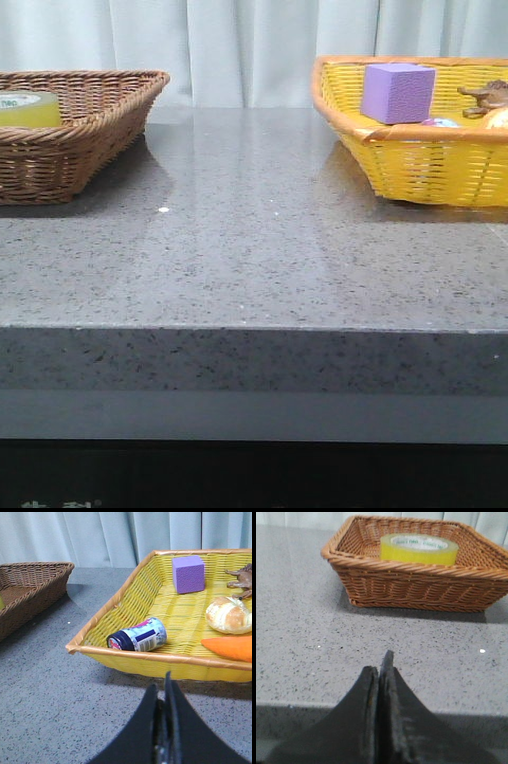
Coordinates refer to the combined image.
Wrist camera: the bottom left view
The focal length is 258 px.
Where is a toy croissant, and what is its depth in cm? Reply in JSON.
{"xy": [233, 614], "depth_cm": 40.2}
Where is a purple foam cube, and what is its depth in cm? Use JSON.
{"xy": [187, 574], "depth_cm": 53.8}
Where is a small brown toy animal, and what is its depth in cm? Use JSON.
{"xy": [244, 579], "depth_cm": 52.8}
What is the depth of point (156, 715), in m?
0.088
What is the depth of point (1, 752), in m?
0.287
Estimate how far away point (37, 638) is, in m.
0.489
